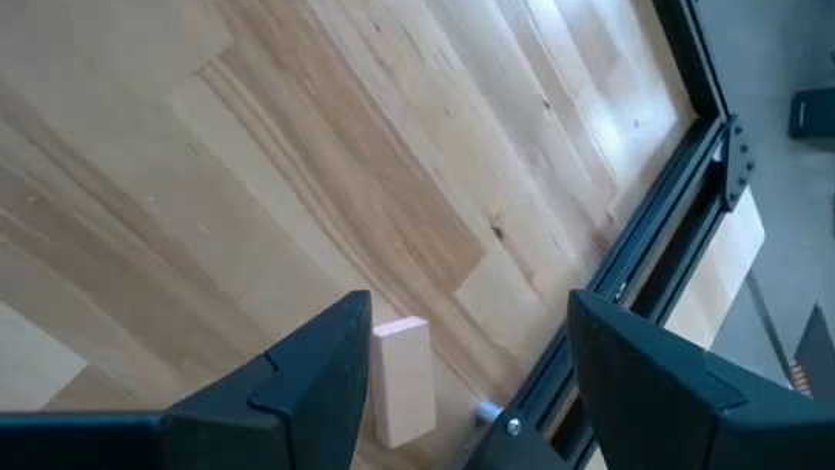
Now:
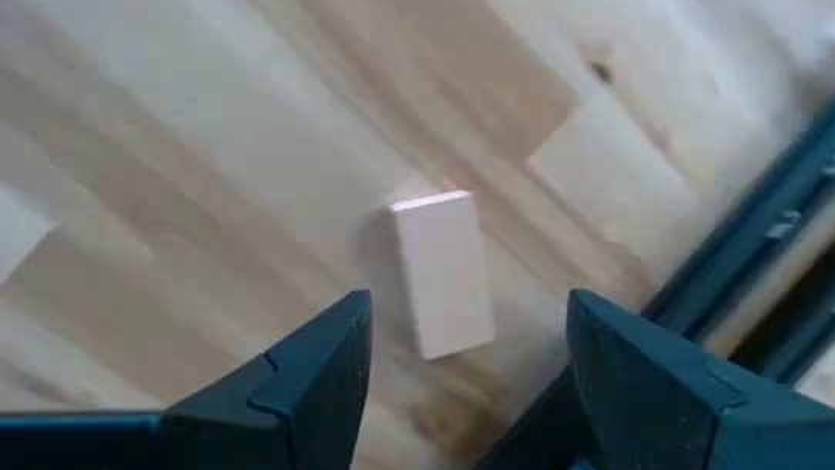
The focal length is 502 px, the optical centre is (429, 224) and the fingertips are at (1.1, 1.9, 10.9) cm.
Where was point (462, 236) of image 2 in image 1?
[419, 351]
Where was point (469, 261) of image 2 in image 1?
[426, 370]
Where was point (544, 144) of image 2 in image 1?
[464, 281]
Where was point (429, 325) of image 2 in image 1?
[398, 421]
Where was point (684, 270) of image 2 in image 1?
[541, 364]
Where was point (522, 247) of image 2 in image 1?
[449, 355]
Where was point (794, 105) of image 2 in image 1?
[592, 253]
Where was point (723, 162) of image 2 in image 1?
[560, 289]
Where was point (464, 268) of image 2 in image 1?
[423, 376]
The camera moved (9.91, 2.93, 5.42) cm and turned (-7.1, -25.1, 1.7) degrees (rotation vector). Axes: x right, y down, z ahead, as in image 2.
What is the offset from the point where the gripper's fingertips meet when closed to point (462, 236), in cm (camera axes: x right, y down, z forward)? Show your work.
Same point in image 1: (419, 351)
Lens distortion: small
With the camera's turn undone = (419, 351) rotated by (7.1, 25.1, -1.7) degrees = (653, 291)
Parallax in x = 653 - 462 = 191 px
Pixels from centre = 653 - 429 = 224 px
Depth = (focal length × move right - pixels from centre × move ahead) / parallax = (502 × 9.91 - 224 × 5.42) / 191 = (4974.82 - 1214.08) / 191 = 3760.74 / 191 = 19.7 cm
Right of the camera = (x - centre x) × depth / focal length = (462 - 429) × 19.7 / 502 = 1.3 cm
Down from the camera = (y - centre y) × depth / focal length = (236 - 224) × 19.7 / 502 = 0.5 cm
From the fingertips = (right, down, depth) - fingertips = (1.3, 0.5, 19.7) - (1.1, 1.9, 10.9) = (0.2, -1.4, 8.8) cm
Between the fingers? no
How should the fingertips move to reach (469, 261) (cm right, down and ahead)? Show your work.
Same point in image 1: (426, 370)
Lens distortion: small
With the camera's turn undone = (426, 370) rotated by (7.1, 25.1, -1.7) degrees = (661, 311)
Parallax in x = 661 - 469 = 192 px
Pixels from centre = 661 - 429 = 232 px
Depth = (focal length × move right - pixels from centre × move ahead) / parallax = (502 × 9.91 - 232 × 5.42) / 192 = (4974.82 - 1257.44) / 192 = 3717.38 / 192 = 19.4 cm
Right of the camera = (x - centre x) × depth / focal length = (469 - 429) × 19.4 / 502 = 1.5 cm
Down from the camera = (y - centre y) × depth / focal length = (261 - 224) × 19.4 / 502 = 1.4 cm
From the fingertips = (right, down, depth) - fingertips = (1.5, 1.4, 19.4) - (1.1, 1.9, 10.9) = (0.4, -0.5, 8.5) cm
Between the fingers? no
